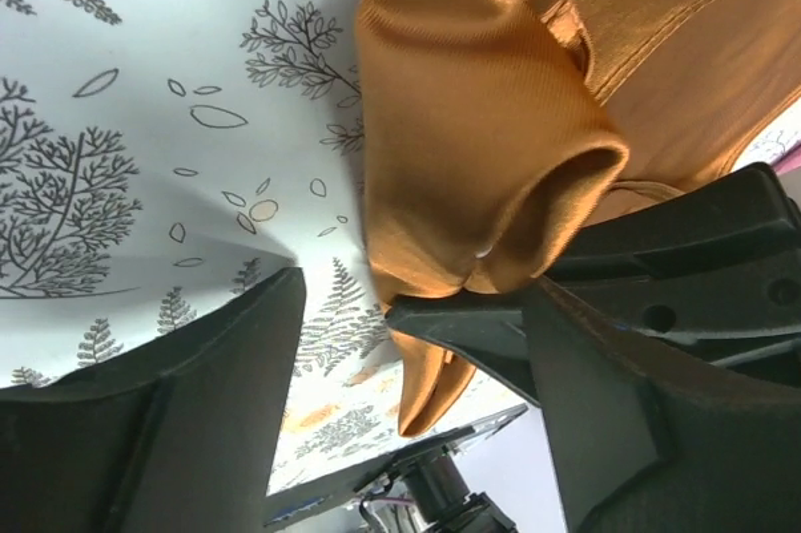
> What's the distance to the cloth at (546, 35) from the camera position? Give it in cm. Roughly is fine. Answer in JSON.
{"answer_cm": 9}
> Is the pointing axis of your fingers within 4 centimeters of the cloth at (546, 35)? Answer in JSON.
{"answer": false}
